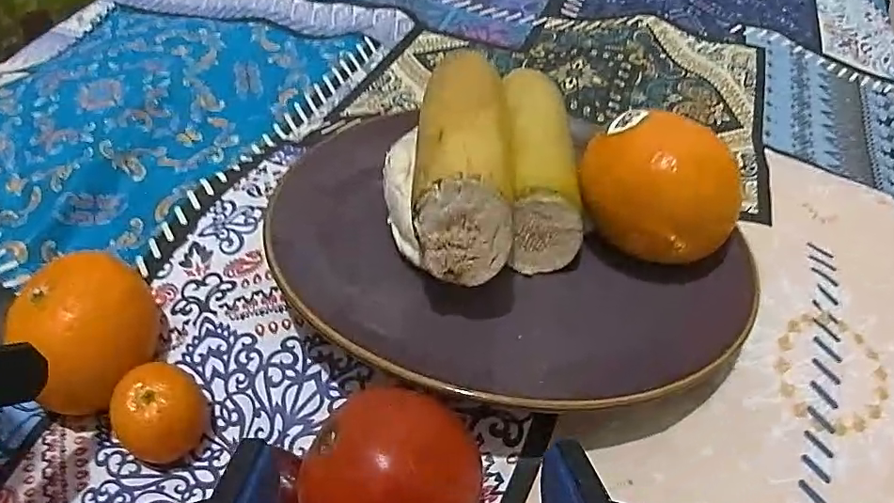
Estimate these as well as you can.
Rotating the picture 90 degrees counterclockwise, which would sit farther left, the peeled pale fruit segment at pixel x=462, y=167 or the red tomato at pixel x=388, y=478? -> the peeled pale fruit segment
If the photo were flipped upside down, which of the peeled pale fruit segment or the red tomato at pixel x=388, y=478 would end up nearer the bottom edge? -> the peeled pale fruit segment
